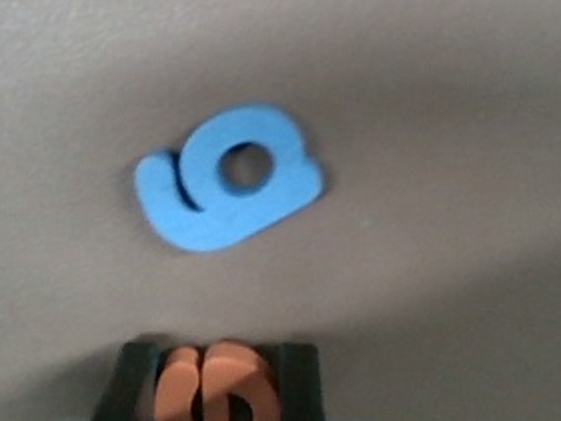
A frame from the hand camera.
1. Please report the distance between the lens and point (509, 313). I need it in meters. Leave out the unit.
0.17
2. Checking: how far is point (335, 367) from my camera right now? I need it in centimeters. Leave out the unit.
17
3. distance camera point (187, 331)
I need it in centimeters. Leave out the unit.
16
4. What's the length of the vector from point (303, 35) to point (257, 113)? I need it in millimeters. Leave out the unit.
19
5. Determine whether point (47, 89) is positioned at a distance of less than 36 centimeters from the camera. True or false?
True
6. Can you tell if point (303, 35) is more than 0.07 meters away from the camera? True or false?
True
